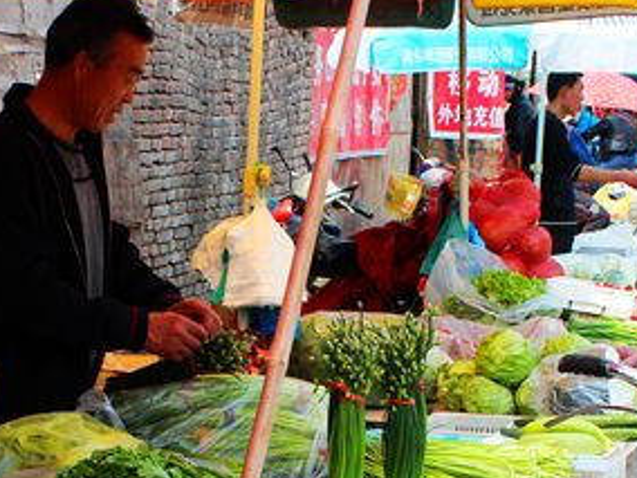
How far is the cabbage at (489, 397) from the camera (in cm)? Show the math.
Edges: (458, 394), (513, 395)
Physical size ≈ 21.2 cm
Apparent size = sqrt((513 - 458)^2 + (395 - 394)^2) = 55 px
Focal length ≈ 1770 px
Depth = focal length * physical size / apparent size = 1770 * 21.2 / 55 = 682.3 cm
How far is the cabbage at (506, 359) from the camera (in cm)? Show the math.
Edges: (481, 342), (530, 374)
Physical size ≈ 23.4 cm
Apparent size = sqrt((530 - 481)^2 + (374 - 342)^2) = 59 px
Depth = focal length * physical size / apparent size = 1770 * 23.4 / 59 = 702.0 cm
